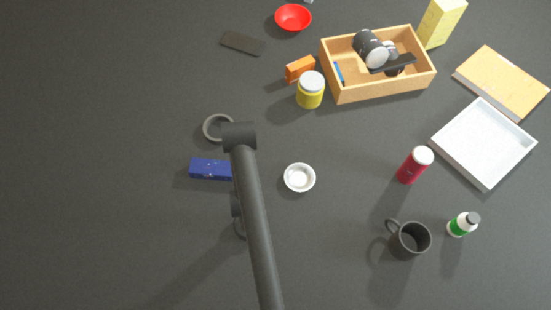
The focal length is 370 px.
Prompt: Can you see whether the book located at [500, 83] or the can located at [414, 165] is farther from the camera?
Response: The book.

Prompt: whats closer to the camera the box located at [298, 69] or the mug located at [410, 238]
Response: The mug.

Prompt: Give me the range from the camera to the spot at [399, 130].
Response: Roughly 1.101 m.

